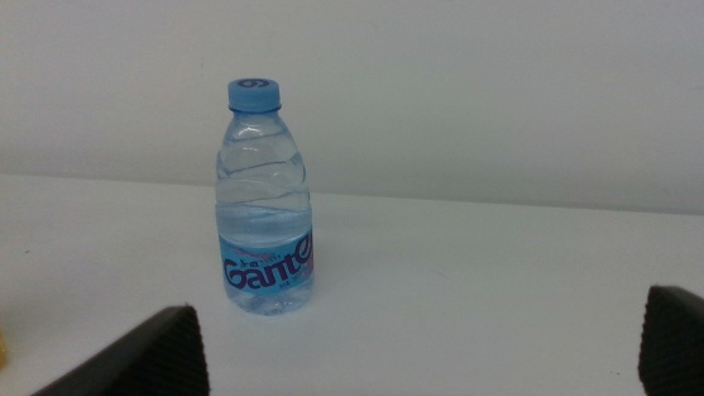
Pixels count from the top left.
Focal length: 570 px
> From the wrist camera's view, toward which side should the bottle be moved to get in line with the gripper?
Right
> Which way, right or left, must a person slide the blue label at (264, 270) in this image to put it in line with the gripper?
Right
